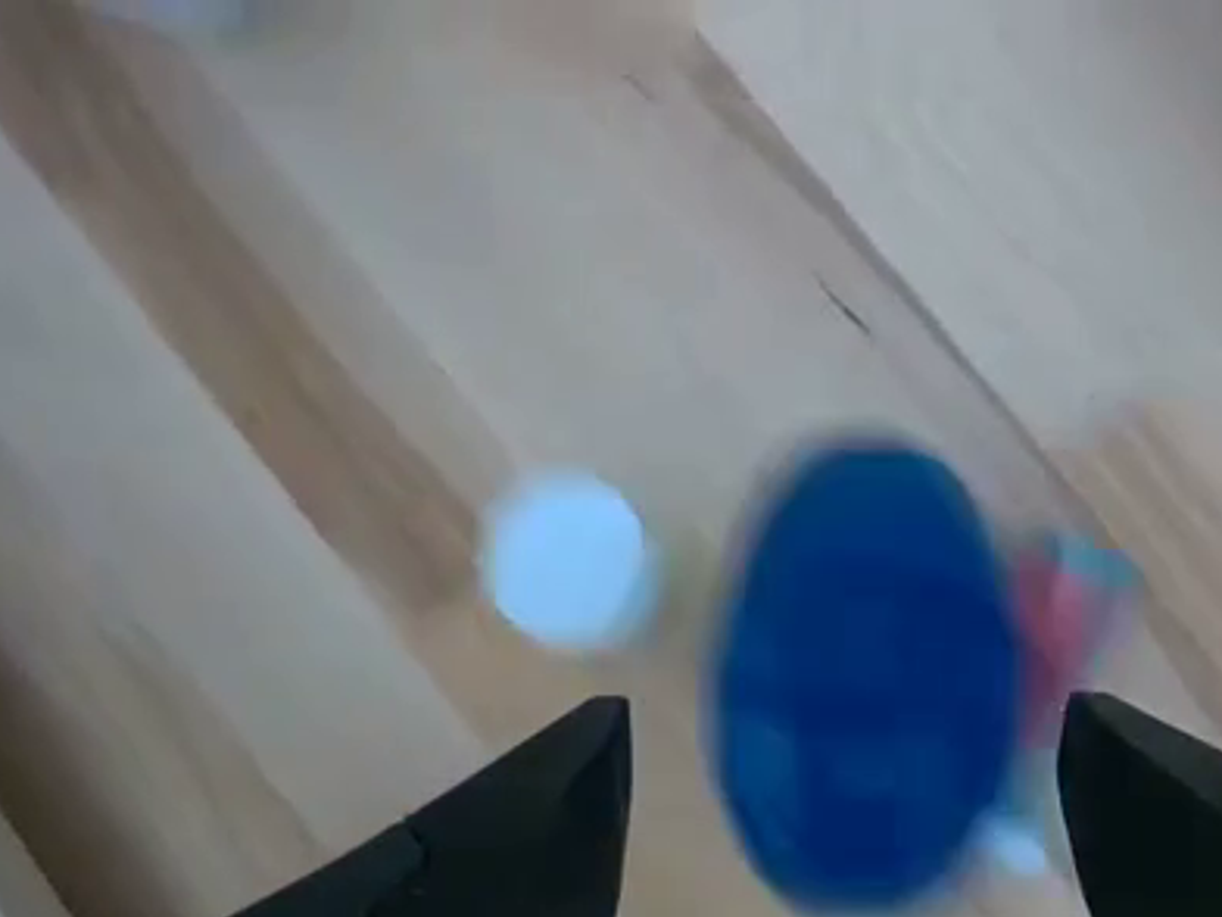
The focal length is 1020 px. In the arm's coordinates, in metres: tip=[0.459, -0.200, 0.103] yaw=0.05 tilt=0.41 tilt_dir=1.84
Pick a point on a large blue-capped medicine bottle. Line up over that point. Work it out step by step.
Large blue-capped medicine bottle: at (871, 681)
Going straight down, the gripper lands at: (853, 728)
Offset right in the image ~ 0.001 m
Offset up in the image ~ 0.005 m
Image right, in the arm's axes = (cos(yaw), sin(yaw)) = (cos(0.05), sin(0.05)) = (0.999, 0.050)
Image up, in the arm's axes = (-sin(yaw), cos(yaw)) = (-0.050, 0.999)
Move = offset right * image right + offset up * image up = 0.001 * (0.999, 0.050) + 0.005 * (-0.050, 0.999) = (0.001, 0.005) m
Goal = tip + move = (0.459, -0.200) + (0.001, 0.005) = (0.460, -0.195) m
Distance to move = sqrt(0.001**2 + 0.005**2) = 0.005 m
Already lined up (within 0.02 m)? 0.005 < 0.02, so yes
